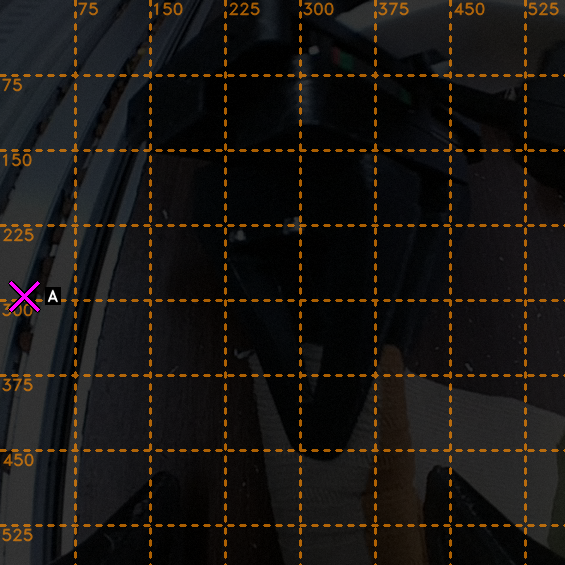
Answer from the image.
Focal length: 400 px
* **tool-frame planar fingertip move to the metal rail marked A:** 10.2 centimetres to the left, 3.3 centimetres up
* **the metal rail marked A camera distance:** 12.3 centimetres
